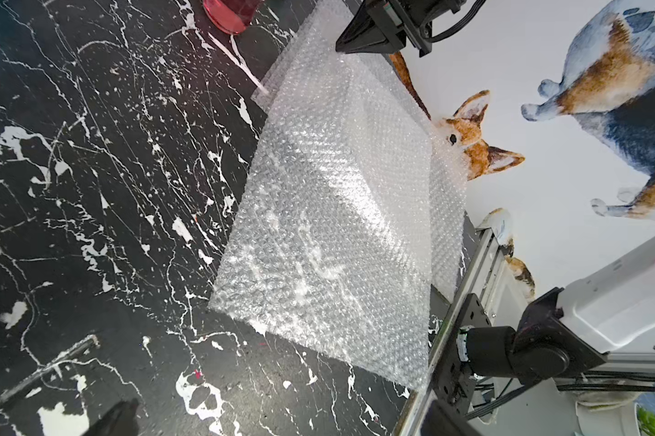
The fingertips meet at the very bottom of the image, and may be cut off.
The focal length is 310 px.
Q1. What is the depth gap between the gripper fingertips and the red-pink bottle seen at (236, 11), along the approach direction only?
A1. I'd say 314 mm.

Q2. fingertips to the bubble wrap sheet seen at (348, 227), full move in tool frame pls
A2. You'd move 80 mm right, 61 mm down and 277 mm forward.

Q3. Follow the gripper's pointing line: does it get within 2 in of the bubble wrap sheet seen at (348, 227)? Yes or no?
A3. no

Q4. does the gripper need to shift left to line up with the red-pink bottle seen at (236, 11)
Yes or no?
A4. yes

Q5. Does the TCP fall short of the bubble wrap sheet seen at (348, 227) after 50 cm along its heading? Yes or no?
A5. no

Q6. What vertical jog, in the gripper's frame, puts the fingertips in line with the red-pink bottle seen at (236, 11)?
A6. The up/down offset of the red-pink bottle seen at (236, 11) from the tool axis, in the end effector's frame, is 146 mm up.

